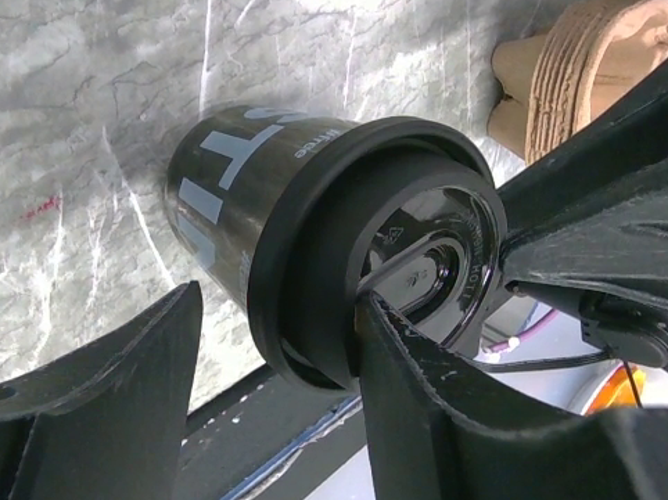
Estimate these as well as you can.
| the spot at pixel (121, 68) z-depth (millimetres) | 180 |
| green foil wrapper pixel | No green foil wrapper visible |
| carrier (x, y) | (591, 51) |
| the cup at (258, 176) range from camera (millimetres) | 155 |
